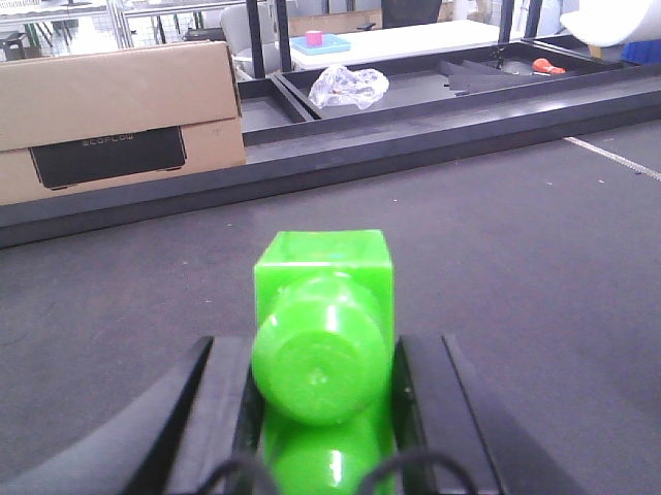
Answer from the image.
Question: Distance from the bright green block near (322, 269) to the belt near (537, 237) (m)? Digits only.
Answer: 0.802

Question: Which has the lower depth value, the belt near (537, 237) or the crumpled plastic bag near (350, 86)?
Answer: belt

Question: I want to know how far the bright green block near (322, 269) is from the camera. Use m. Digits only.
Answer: 0.108

